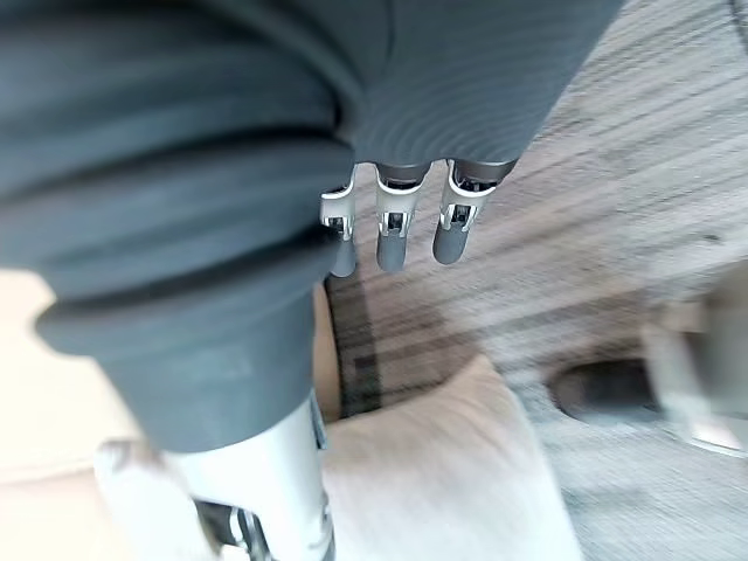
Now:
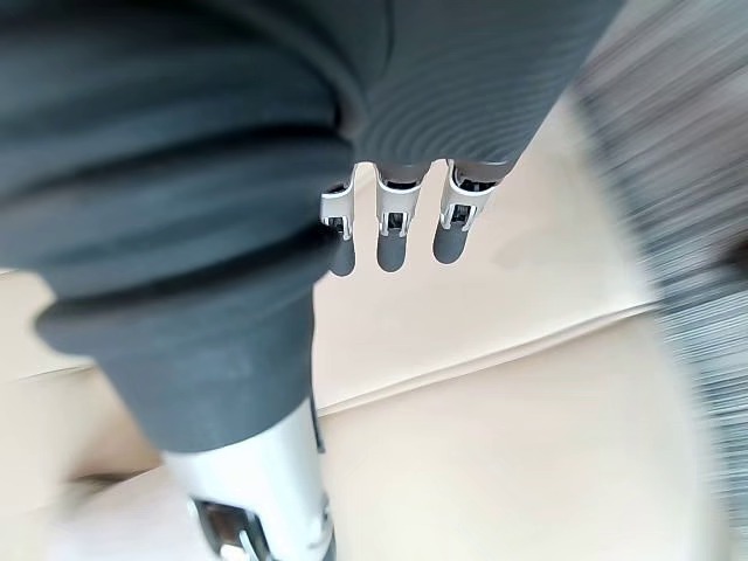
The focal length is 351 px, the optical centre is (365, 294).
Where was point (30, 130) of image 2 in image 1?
on the gripper
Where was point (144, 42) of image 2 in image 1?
on the gripper
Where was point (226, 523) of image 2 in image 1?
on the gripper
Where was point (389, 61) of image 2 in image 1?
on the gripper
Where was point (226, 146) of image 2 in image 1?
on the gripper
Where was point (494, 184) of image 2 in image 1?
on the gripper
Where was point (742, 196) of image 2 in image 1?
[424, 336]
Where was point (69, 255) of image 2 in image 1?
on the gripper
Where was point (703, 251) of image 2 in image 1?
[394, 375]
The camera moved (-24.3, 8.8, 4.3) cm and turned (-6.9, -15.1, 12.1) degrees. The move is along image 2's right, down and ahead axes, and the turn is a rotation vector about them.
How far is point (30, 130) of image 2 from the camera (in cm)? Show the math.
Same point in image 1: it moves with the camera, so can't triangulate
Depth ≈ 3.6 cm
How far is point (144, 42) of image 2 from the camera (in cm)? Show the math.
Same point in image 1: it moves with the camera, so can't triangulate
Depth ≈ 3.5 cm
